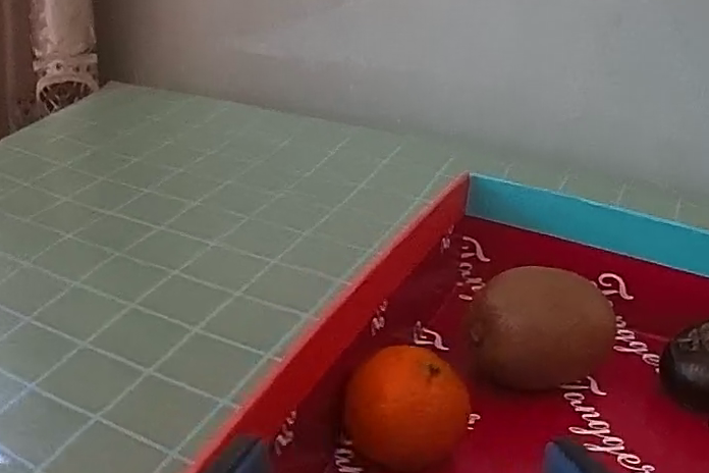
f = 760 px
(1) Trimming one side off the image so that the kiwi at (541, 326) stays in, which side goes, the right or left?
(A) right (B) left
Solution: B
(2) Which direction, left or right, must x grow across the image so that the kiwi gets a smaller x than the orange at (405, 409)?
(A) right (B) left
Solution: B
